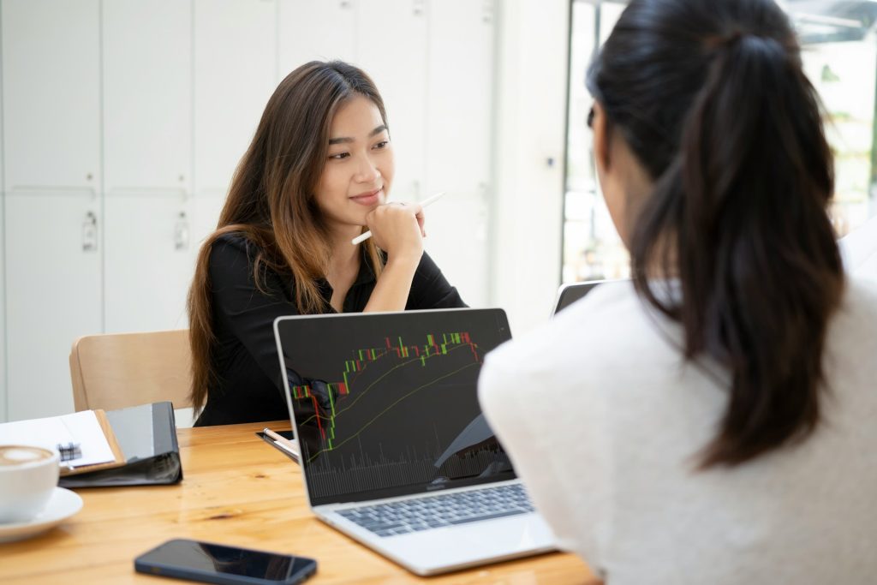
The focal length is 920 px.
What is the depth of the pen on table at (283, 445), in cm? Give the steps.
Endpoints: (263, 429), (300, 456)
Physical span ≈ 6.5 cm
Span in the image = sqrt((300 - 263)^2 + (456 - 429)^2) = 46 px
Depth = focal length * physical span / span in the image = 920 * 6.5 / 46 = 130.0 cm
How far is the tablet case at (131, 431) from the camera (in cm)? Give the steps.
Endpoints: (60, 478), (182, 478)
Physical span ≈ 14.9 cm
Span in the image = 182 - 60 = 122 px
Depth = focal length * physical span / span in the image = 920 * 14.9 / 122 = 112.4 cm
